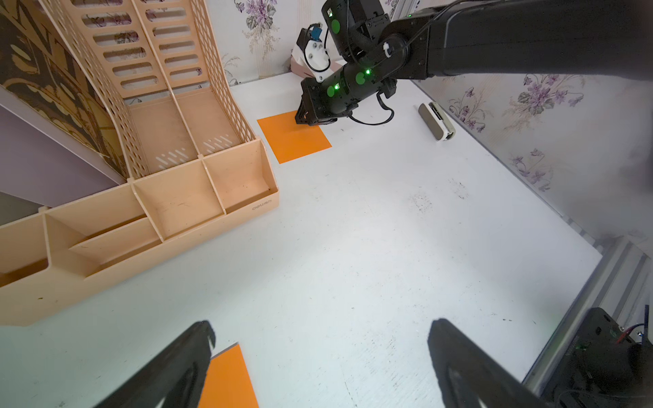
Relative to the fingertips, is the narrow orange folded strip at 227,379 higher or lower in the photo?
lower
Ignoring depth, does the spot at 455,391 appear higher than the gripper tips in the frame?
no
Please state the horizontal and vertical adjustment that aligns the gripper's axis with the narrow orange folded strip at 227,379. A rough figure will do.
0.11m to the left and 0.21m down
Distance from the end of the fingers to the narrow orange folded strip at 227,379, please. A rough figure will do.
approx. 0.25m
